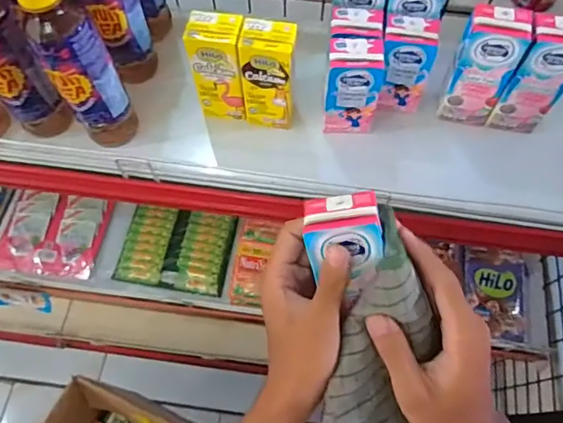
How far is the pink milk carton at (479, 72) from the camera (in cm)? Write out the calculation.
Edges: (507, 7), (468, 124)
True size ≈ 12.4 cm
Size in pixels = √((507 − 468)² + (124 − 7)²) = 123 px
Focal length ≈ 480 px
Distance from the camera = focal length × true size / size in pixels = 480 × 12.4 / 123 = 48.4 cm
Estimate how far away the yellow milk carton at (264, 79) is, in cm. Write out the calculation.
Edges: (269, 19), (263, 126)
True size ≈ 10.8 cm
Size in pixels = √((269 − 263)² + (126 − 19)²) = 107 px
Distance from the camera = focal length × true size / size in pixels = 480 × 10.8 / 107 = 48.4 cm
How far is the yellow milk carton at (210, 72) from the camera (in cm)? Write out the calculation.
Edges: (213, 11), (215, 118)
True size ≈ 10.8 cm
Size in pixels = √((215 − 213)² + (118 − 11)²) = 107 px
Distance from the camera = focal length × true size / size in pixels = 480 × 10.8 / 107 = 48.4 cm
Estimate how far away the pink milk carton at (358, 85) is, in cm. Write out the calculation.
Edges: (359, 37), (350, 133)
True size ≈ 9.7 cm
Size in pixels = √((359 − 350)² + (133 − 37)²) = 96 px
Distance from the camera = focal length × true size / size in pixels = 480 × 9.7 / 96 = 48.5 cm
